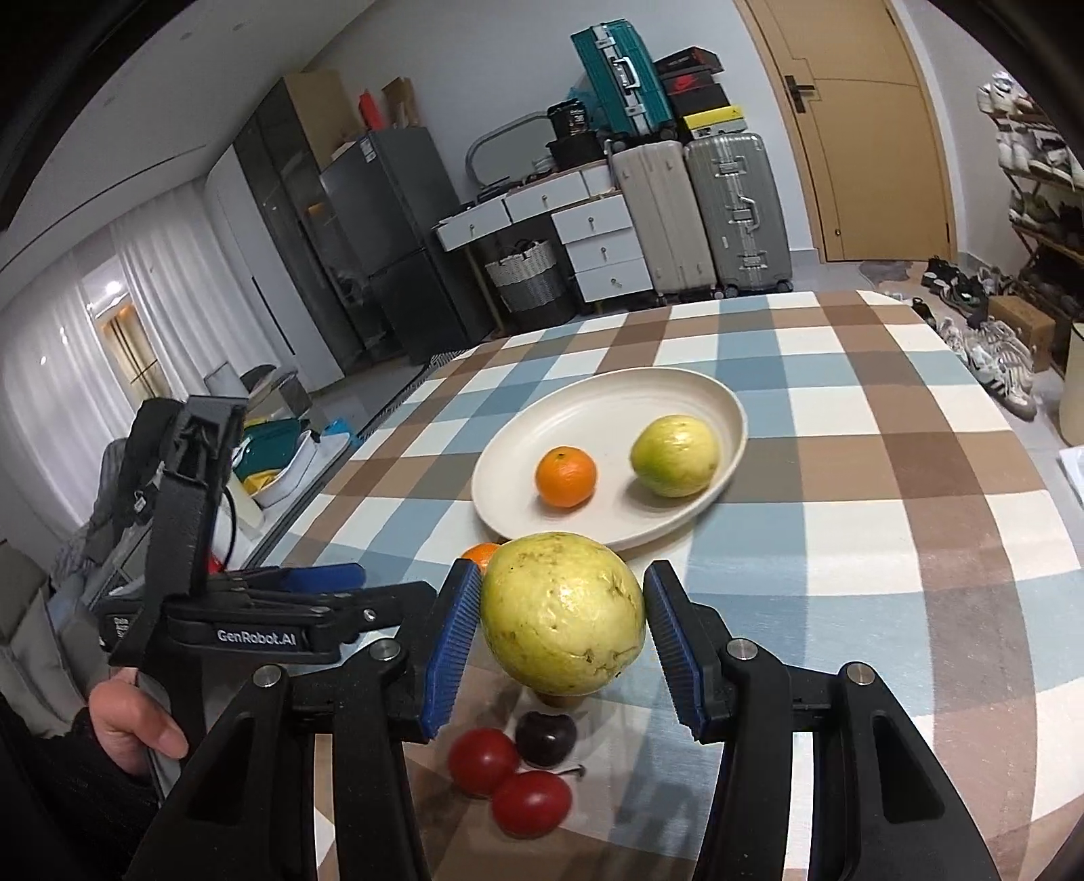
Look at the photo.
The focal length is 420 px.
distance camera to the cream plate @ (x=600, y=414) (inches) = 13.8
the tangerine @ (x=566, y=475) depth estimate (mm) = 260
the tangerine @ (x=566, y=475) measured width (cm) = 3.9
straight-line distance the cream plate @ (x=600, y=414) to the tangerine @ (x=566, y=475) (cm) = 10.7
